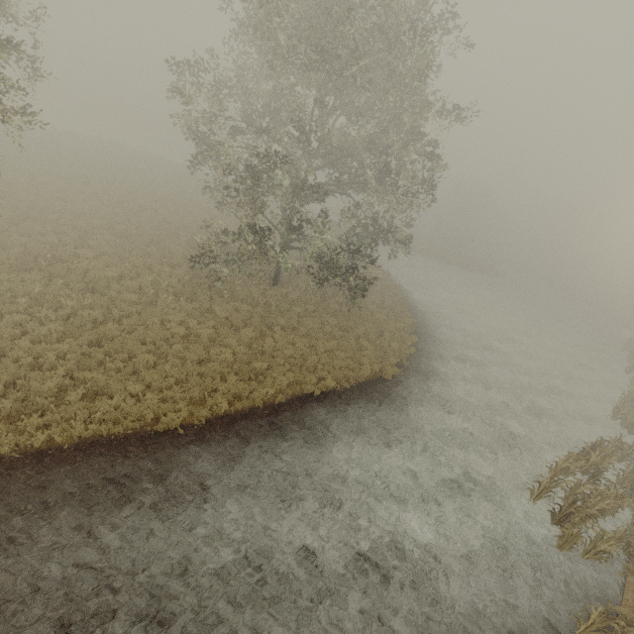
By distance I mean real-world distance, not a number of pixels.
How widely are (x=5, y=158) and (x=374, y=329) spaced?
105 ft

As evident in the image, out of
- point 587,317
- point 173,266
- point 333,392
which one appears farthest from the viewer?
point 587,317

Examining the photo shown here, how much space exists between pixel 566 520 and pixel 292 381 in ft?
39.5

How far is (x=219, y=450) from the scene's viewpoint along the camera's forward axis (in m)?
10.0

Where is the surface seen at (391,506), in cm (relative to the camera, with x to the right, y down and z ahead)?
(246, 625, 1045)

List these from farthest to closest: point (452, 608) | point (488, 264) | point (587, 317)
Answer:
1. point (488, 264)
2. point (587, 317)
3. point (452, 608)

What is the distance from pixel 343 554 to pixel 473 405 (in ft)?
38.4

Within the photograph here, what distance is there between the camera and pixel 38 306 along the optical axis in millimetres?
12422

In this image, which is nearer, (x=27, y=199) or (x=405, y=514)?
(x=405, y=514)

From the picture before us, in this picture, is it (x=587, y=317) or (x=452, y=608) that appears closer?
(x=452, y=608)

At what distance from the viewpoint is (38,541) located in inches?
270

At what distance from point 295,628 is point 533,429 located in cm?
1606

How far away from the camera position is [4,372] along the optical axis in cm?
955

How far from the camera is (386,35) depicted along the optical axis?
476 inches

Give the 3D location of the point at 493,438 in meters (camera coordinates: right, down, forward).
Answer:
(8.60, 5.90, 15.42)

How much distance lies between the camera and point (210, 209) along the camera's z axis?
31.7 metres

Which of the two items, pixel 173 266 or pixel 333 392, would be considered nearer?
pixel 333 392

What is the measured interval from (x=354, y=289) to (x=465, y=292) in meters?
26.6

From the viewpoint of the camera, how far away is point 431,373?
1862 cm

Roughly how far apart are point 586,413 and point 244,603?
951 inches

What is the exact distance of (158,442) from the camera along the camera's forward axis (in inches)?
377

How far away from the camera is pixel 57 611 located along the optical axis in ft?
20.1
